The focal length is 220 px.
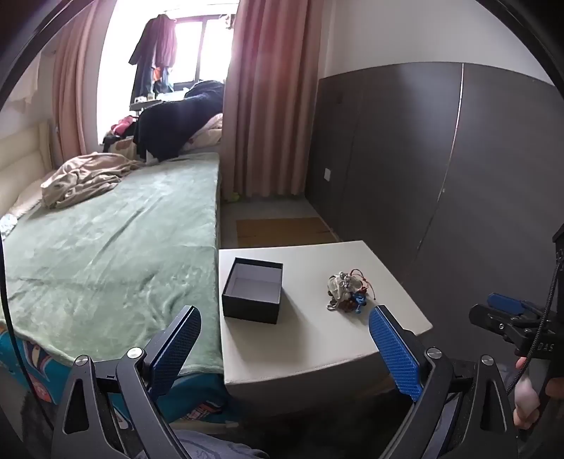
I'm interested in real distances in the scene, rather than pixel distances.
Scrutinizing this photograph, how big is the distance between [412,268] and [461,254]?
275 millimetres

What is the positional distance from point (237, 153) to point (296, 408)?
5.635 ft

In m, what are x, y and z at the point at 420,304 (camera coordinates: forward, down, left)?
(0.786, 0.257, -0.595)

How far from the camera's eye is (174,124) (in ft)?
4.373

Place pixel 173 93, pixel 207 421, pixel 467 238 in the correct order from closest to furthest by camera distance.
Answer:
pixel 207 421 < pixel 467 238 < pixel 173 93

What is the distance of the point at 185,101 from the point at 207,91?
0.822 ft

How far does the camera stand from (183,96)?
4.713 feet

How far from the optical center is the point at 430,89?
0.564 metres

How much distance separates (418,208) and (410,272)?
28.6cm

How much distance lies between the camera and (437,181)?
66.7 centimetres

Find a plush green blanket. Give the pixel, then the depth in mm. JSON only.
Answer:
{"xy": [113, 247], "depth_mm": 509}

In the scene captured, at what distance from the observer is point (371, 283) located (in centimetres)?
50.4

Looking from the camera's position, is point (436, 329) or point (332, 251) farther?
point (436, 329)

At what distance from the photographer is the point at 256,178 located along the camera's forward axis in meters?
1.818

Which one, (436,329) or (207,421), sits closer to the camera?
(207,421)

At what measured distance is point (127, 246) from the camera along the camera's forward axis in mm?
522

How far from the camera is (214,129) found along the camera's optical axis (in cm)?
159.4

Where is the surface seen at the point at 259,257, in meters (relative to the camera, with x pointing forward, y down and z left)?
(0.553, 0.032, 0.061)
